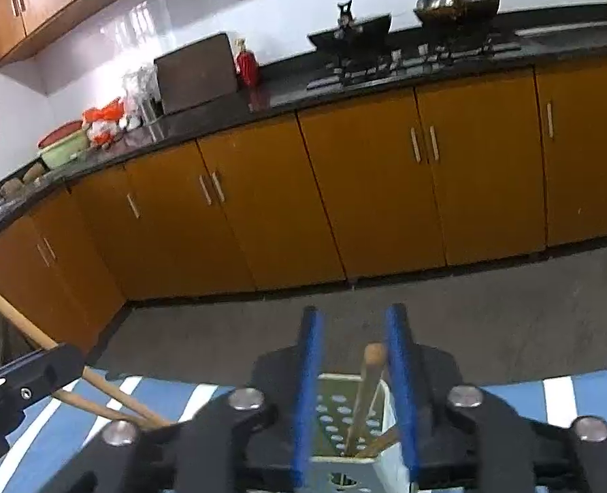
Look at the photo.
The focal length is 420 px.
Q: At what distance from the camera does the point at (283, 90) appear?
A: About 1470 millimeters from the camera.
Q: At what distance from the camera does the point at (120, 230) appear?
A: About 1732 millimeters from the camera.
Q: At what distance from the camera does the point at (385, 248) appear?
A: About 1496 millimeters from the camera.
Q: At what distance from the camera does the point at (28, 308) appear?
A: About 1427 millimeters from the camera.
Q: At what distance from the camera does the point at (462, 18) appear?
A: About 1171 millimeters from the camera.
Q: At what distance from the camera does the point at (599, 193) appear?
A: About 1170 millimeters from the camera.
